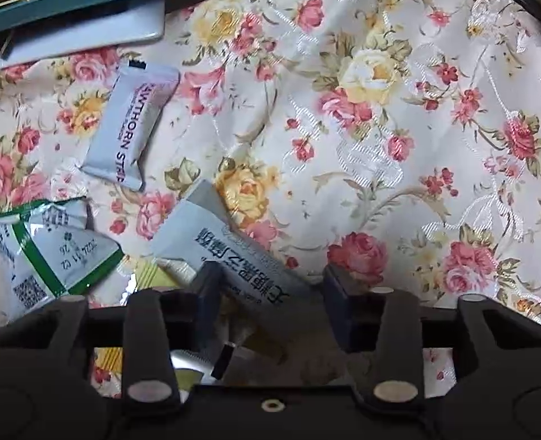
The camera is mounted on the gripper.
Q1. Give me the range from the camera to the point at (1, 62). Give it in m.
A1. Approx. 0.188 m

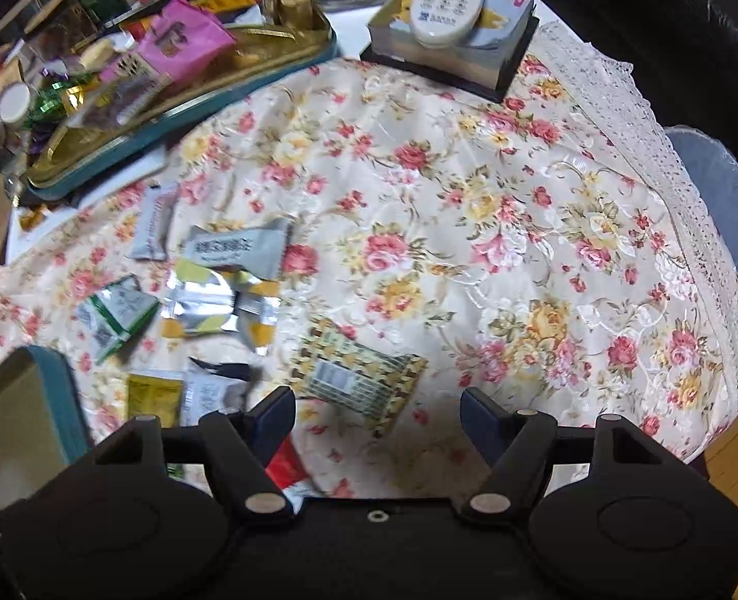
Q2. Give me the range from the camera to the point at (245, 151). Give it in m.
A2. Approx. 0.244 m

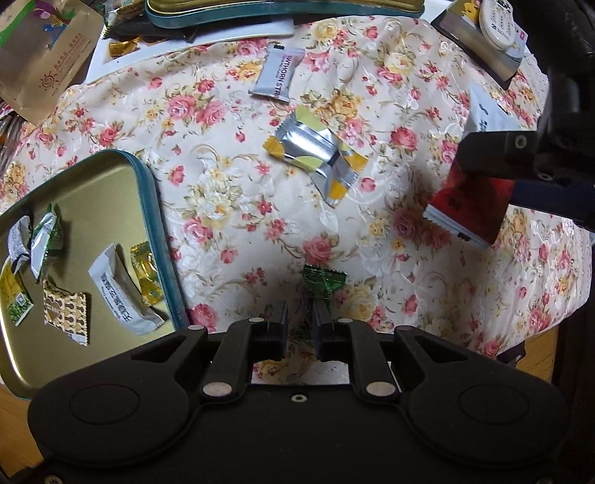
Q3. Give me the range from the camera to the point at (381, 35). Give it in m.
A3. Approx. 0.201 m

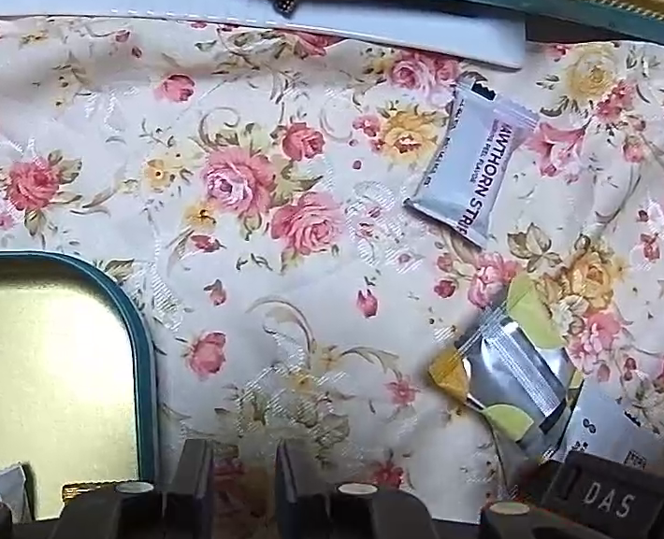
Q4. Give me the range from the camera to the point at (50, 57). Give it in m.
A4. Approx. 0.236 m

